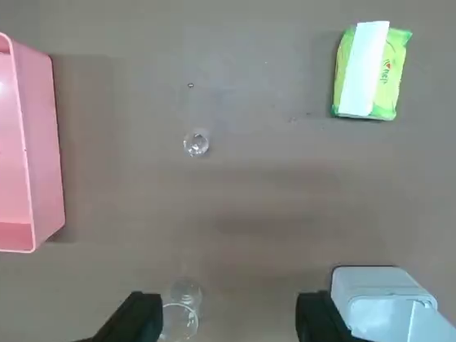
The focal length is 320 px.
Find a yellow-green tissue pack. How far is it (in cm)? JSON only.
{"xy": [373, 48], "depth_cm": 45.0}
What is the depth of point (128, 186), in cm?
57.4
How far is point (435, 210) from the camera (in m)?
0.587
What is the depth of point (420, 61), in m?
0.521
